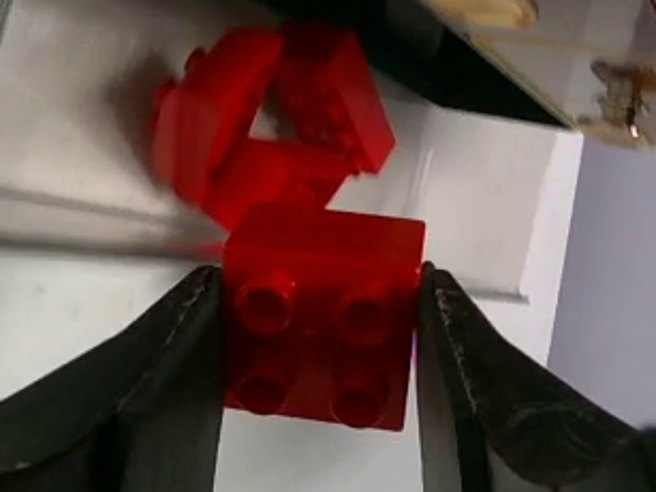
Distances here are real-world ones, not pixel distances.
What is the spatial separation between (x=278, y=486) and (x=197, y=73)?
23.4 centimetres

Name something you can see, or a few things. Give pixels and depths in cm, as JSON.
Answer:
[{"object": "red brick", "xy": [325, 356], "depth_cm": 13.7}]

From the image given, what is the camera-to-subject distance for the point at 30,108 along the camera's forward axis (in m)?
0.240

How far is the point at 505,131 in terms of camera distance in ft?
1.843

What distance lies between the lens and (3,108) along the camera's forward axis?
232 millimetres

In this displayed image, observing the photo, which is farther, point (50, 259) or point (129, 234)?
point (129, 234)

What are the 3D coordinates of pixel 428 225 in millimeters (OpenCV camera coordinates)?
(59, -12, 490)

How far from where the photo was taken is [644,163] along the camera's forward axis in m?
0.762

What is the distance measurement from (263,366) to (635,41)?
155 millimetres

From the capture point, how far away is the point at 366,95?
317 mm

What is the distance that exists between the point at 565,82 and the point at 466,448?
229 millimetres

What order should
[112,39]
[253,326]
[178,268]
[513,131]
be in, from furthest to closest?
1. [513,131]
2. [178,268]
3. [112,39]
4. [253,326]

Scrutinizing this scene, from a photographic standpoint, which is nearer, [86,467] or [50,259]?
[86,467]

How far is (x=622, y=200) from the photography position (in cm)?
77.8

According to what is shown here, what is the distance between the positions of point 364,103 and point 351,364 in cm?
19.5

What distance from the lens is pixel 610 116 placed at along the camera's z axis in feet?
1.046

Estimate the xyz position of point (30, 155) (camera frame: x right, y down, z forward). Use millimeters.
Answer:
(-86, -27, 244)

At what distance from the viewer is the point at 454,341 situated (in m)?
0.106
